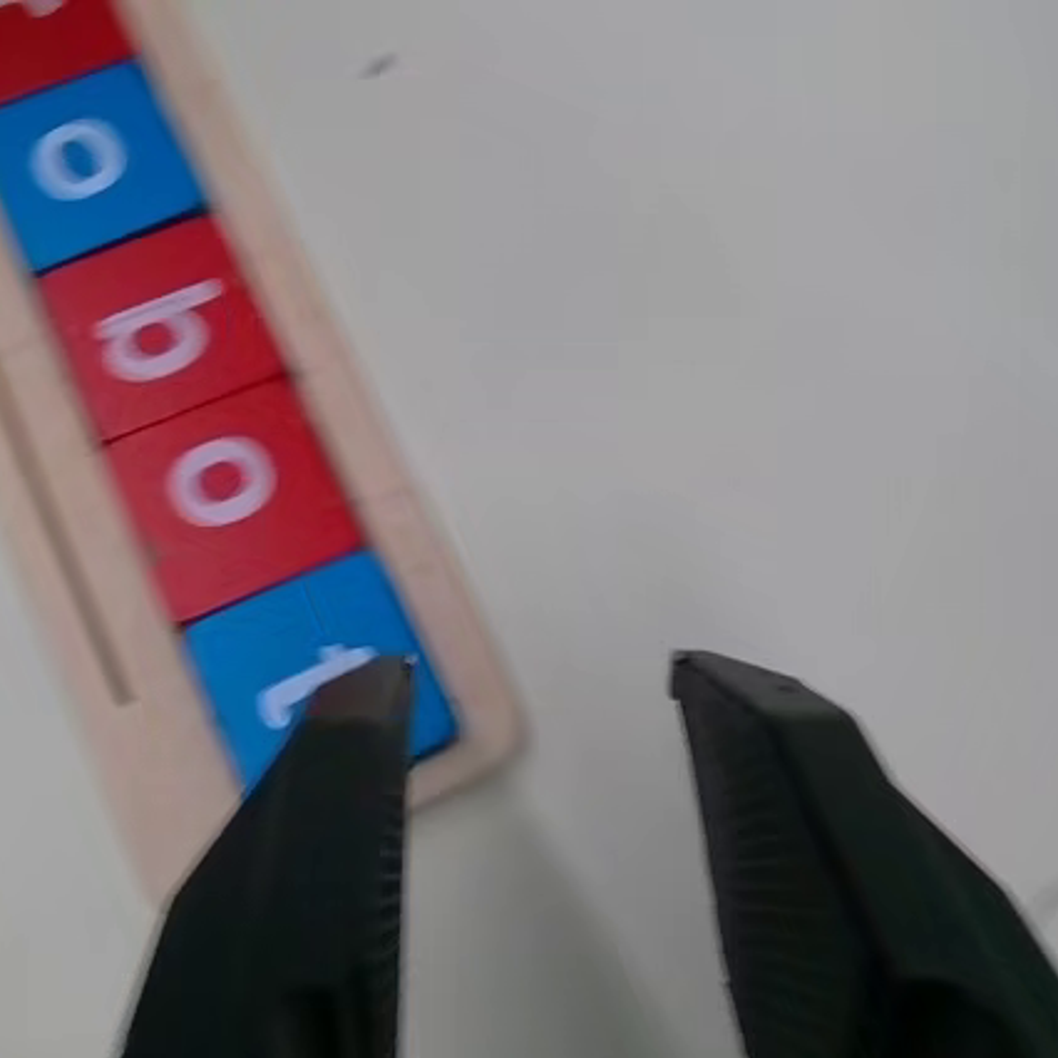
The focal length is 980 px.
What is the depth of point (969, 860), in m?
0.066
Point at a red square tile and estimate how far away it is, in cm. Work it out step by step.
Position in the image: (157, 321)
Edges: (70, 359), (246, 292)
Apparent size = √((246 − 70)² + (359 − 292)²) = 188 px
True size ≈ 3.2 cm
Distance = focal length × true size ÷ apparent size = 980 × 3.2 ÷ 188 = 16.7 cm
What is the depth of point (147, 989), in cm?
6.3
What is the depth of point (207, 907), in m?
0.066
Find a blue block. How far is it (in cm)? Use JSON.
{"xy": [88, 167], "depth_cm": 16.9}
